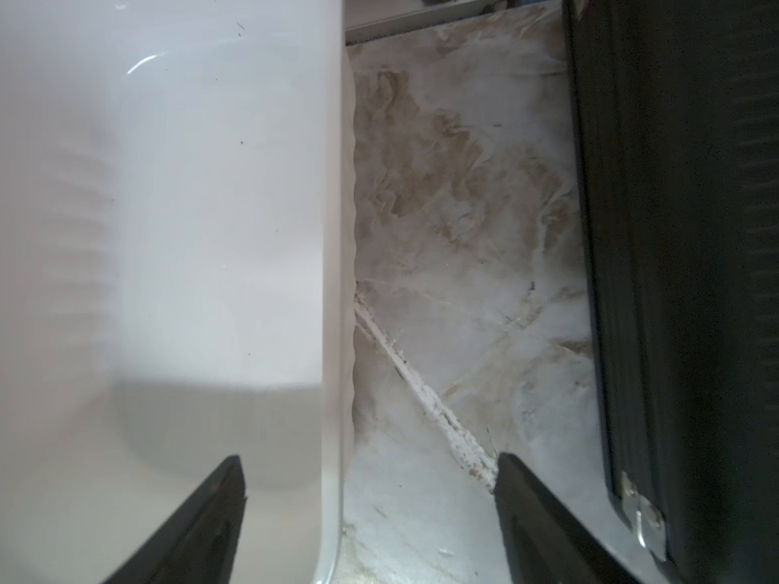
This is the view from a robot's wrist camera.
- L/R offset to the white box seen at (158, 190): left: 5 inches
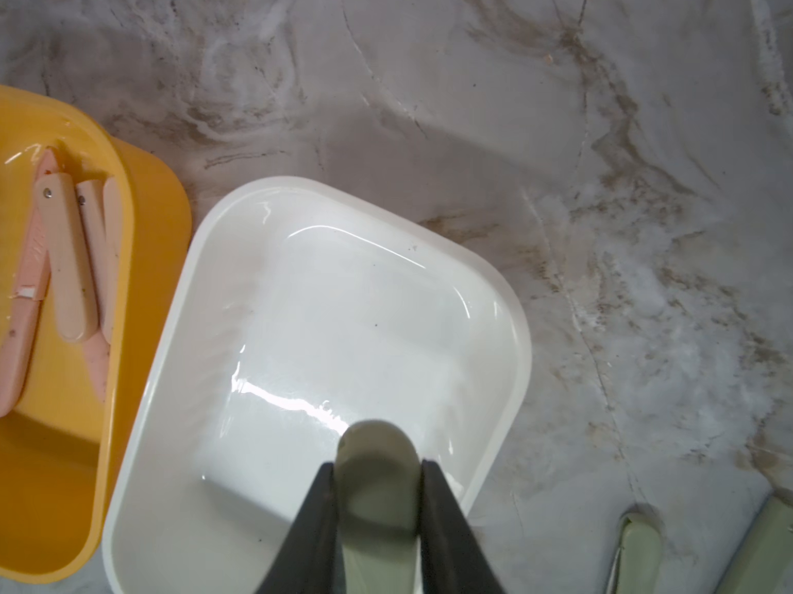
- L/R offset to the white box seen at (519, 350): right: 2 inches
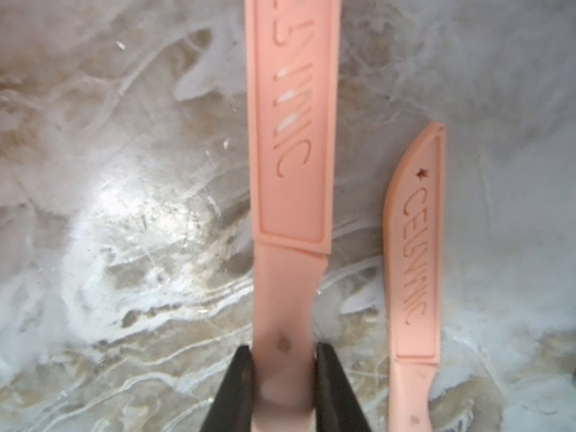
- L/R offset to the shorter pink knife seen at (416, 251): right: 2 inches
